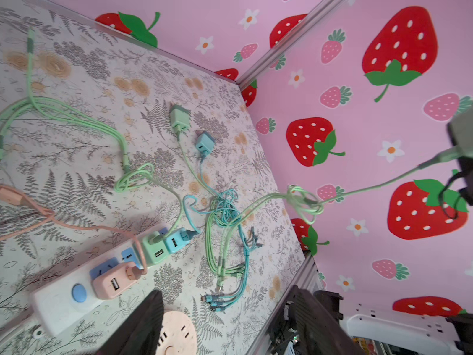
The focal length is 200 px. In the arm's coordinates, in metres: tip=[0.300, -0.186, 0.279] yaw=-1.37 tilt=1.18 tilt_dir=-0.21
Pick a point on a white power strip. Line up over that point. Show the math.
White power strip: at (56, 304)
Going straight down, the gripper lands at: (90, 312)
Gap right in the image ≈ -0.036 m
Gap up in the image ≈ 0.007 m
Image right, in the arm's axes = (cos(yaw), sin(yaw)) = (cos(-1.37), sin(-1.37)) = (0.199, -0.980)
Image up, in the arm's axes = (-sin(yaw), cos(yaw)) = (0.980, 0.199)
Move = gap right * image right + gap up * image up = -0.036 * (0.199, -0.980) + 0.007 * (0.980, 0.199) = (0.000, 0.037) m
Goal = tip + move = (0.300, -0.186) + (0.000, 0.037) = (0.300, -0.149) m
Distance to move = sqrt(0.000^2 + 0.037^2) = 0.037 m
Already lined up (within 0.02 m)? 0.037 >= 0.02, so no
